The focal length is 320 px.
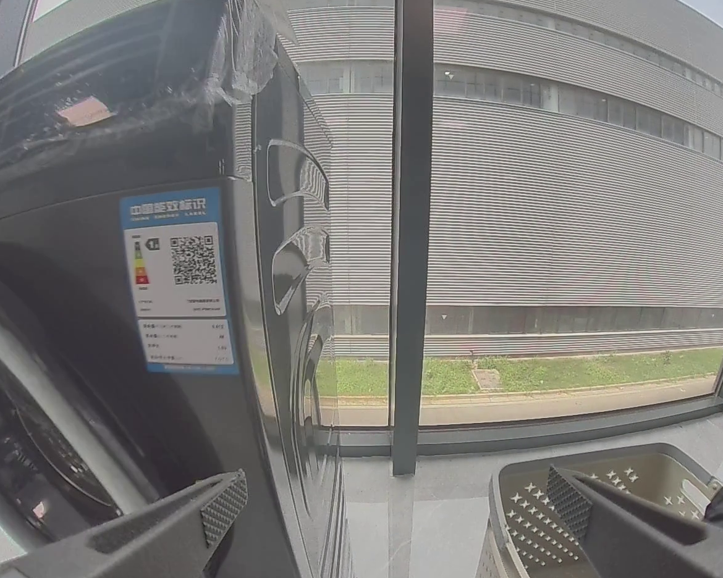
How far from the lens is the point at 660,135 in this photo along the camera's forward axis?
0.696 metres

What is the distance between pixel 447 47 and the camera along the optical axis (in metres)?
0.693

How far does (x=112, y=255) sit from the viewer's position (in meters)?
0.170

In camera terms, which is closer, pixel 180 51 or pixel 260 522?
pixel 180 51

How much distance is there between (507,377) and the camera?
90.3 cm

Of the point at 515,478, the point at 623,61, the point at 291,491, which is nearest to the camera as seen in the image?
the point at 291,491

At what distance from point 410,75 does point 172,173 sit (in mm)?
608

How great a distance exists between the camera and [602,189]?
0.754m

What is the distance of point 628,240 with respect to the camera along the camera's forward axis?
0.783 m

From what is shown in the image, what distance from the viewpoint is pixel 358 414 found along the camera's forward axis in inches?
37.02

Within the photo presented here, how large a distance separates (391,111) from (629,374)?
1157 mm

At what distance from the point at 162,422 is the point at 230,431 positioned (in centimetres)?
5.4

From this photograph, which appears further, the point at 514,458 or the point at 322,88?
the point at 514,458

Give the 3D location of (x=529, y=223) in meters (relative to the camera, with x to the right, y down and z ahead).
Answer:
(0.451, -0.183, 0.793)

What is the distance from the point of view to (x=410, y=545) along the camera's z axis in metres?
0.586

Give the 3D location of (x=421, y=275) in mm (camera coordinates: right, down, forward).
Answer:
(129, -29, 684)

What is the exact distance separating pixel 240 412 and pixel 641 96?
4.027 feet

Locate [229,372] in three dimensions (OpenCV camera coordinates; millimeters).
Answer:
(-81, 50, 186)

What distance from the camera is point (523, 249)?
2.658 feet

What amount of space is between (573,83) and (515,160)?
29.7 centimetres

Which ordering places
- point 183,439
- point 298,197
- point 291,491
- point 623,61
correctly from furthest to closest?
1. point 623,61
2. point 298,197
3. point 291,491
4. point 183,439

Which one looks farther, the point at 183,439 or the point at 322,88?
the point at 322,88
